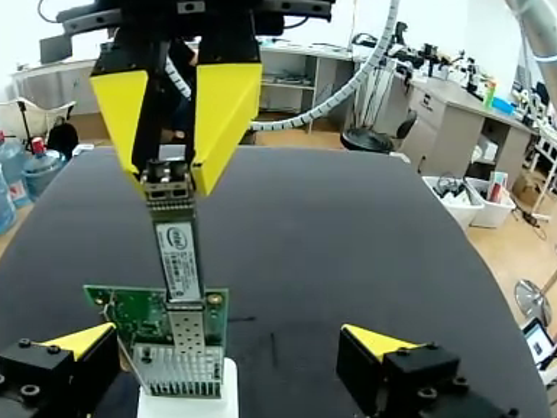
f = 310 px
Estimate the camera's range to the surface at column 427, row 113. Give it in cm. 169.9 cm
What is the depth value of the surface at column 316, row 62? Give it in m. 2.364 m
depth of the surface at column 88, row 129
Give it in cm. 238.7 cm
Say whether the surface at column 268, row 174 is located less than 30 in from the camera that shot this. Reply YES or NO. YES
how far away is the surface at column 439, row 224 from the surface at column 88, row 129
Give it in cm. 290.3 cm
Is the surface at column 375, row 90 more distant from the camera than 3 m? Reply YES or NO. NO
